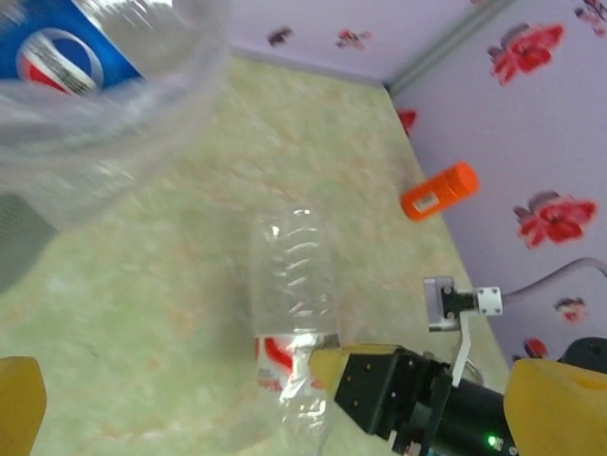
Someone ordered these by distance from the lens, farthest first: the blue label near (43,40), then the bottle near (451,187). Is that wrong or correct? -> Wrong
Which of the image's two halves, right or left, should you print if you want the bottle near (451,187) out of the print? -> Left
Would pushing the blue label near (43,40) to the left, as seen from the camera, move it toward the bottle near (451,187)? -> No
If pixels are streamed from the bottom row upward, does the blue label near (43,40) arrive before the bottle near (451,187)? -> No
